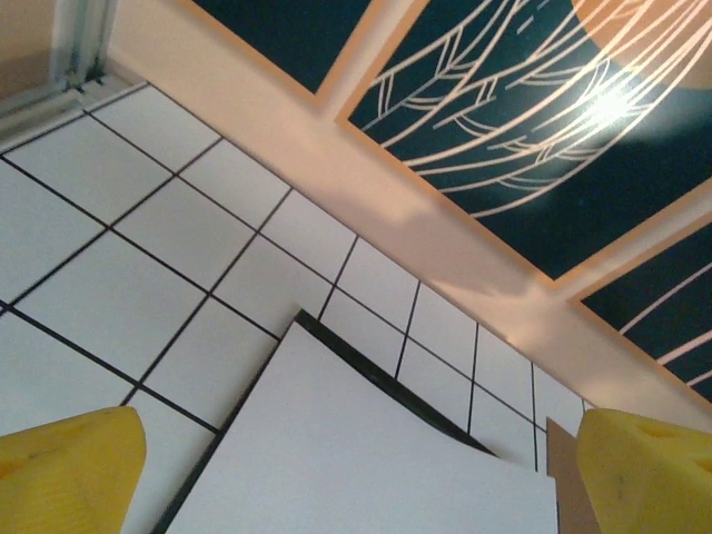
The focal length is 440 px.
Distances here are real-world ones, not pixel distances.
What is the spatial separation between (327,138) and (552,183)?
243mm

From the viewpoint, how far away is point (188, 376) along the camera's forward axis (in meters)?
0.334

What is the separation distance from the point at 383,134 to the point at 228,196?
0.177m

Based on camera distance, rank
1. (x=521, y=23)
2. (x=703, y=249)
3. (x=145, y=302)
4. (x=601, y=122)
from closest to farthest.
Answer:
(x=145, y=302), (x=521, y=23), (x=601, y=122), (x=703, y=249)

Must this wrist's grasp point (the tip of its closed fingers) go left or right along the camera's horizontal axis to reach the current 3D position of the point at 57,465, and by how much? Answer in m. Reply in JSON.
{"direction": "left", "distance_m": 0.048}

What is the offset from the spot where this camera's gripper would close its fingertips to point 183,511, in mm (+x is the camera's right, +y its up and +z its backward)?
(-112, -122, -189)

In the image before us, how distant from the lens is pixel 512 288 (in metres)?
0.545

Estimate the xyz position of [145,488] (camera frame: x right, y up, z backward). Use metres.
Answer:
(-0.133, -0.140, -0.278)

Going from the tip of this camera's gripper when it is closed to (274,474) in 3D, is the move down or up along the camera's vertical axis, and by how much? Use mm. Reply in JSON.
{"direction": "down", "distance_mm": 119}

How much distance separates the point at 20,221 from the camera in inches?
13.01

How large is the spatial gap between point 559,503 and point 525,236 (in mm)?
295

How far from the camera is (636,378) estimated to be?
58.1 centimetres

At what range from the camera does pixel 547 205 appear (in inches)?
18.44

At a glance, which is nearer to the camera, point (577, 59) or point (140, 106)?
point (577, 59)

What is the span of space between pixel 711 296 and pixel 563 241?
17.4 cm

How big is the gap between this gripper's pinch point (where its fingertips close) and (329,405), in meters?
0.308

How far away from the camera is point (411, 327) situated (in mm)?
509

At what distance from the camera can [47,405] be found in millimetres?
274

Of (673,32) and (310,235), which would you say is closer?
(673,32)

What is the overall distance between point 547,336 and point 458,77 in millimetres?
352

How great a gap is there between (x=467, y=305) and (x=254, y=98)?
36.2cm

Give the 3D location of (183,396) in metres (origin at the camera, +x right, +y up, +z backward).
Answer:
(-0.126, -0.094, -0.324)

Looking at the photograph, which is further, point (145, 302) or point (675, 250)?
point (675, 250)

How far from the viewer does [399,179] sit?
0.495m

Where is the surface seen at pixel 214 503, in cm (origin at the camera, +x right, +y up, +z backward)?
(-9.4, -15.8, -29.5)

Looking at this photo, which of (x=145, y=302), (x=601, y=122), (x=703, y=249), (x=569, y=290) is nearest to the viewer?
(x=145, y=302)

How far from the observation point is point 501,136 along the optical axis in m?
0.438
